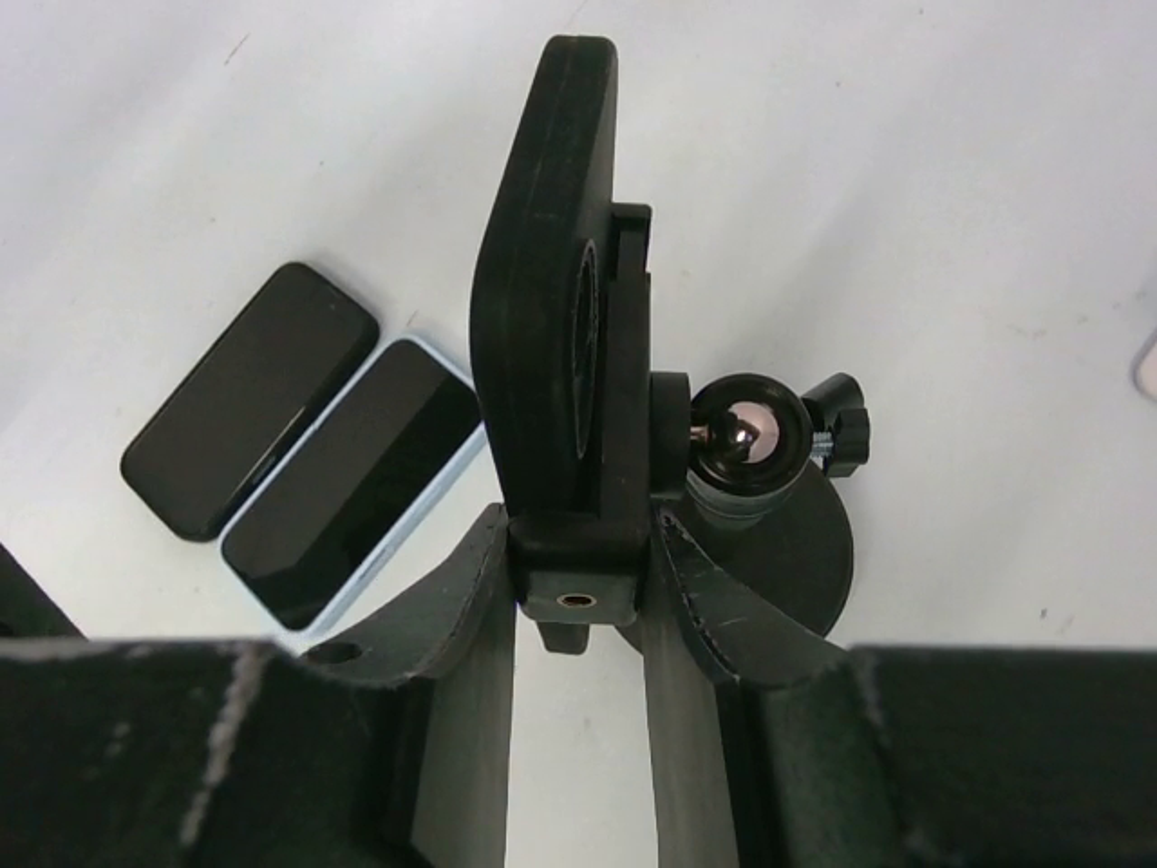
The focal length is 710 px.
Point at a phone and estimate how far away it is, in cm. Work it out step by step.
Position in the image: (302, 335)
Edge pixels: (155, 512), (340, 291)
Apparent size = √((340 − 155)² + (512 − 291)²) = 288 px
Real size ≈ 15.1 cm
Depth = focal length × real size ÷ apparent size = 710 × 15.1 ÷ 288 = 37.2 cm
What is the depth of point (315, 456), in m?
0.357
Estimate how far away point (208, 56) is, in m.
0.456
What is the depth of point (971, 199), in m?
0.336
